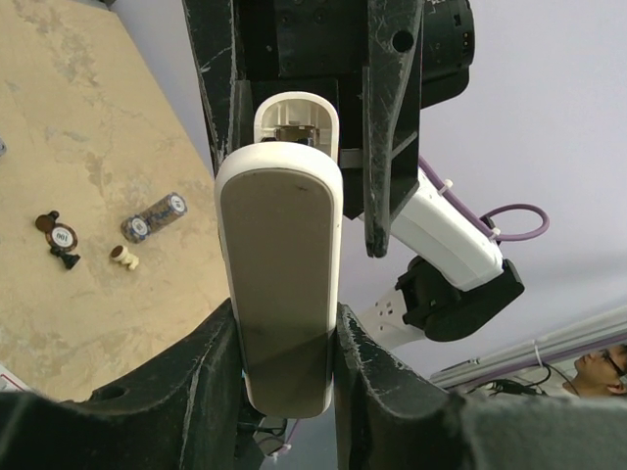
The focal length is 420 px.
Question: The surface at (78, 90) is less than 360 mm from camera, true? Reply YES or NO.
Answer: NO

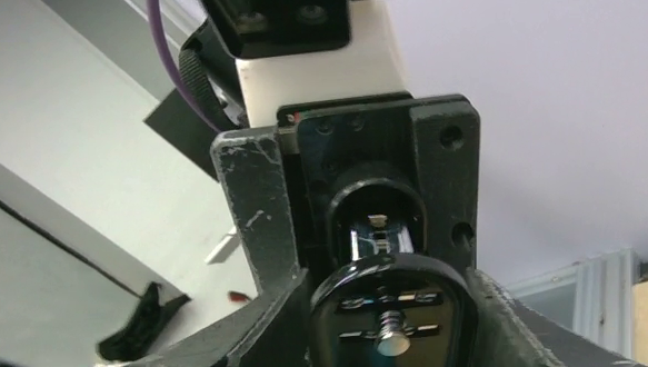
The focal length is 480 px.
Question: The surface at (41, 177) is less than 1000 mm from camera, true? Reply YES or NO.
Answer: NO

